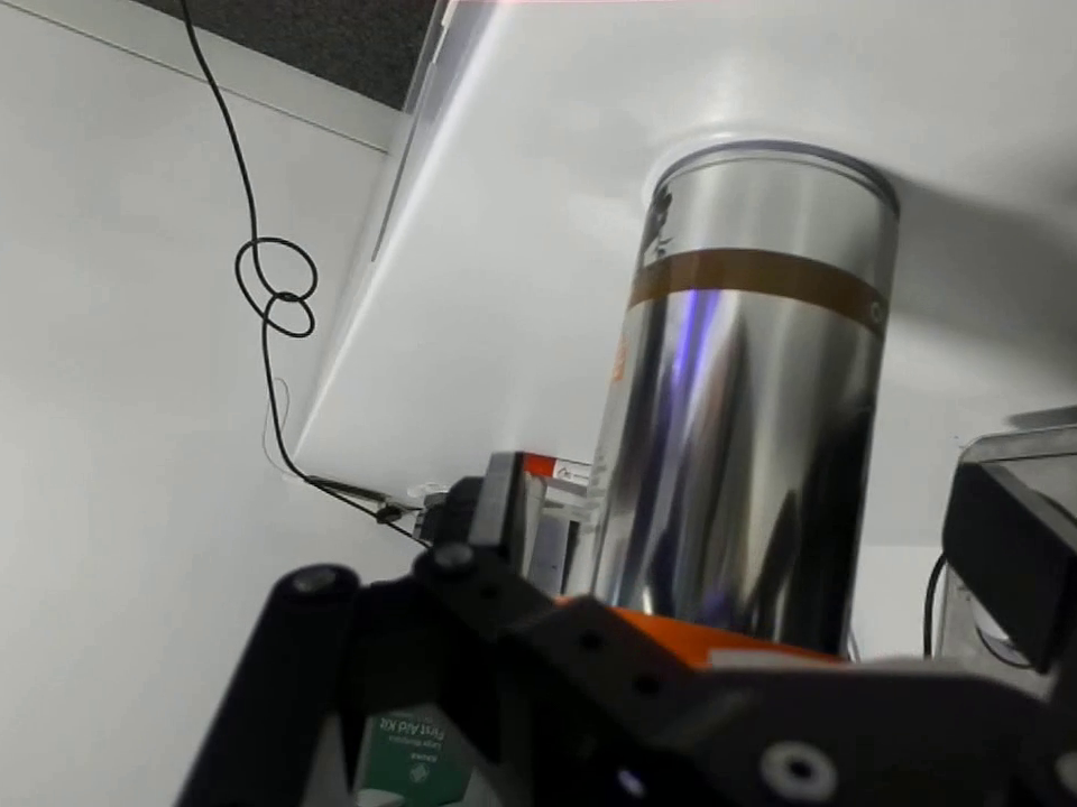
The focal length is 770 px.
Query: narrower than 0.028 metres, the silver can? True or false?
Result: False.
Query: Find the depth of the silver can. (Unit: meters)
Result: Roughly 0.183 metres.
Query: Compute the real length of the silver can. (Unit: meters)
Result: Roughly 0.125 metres.
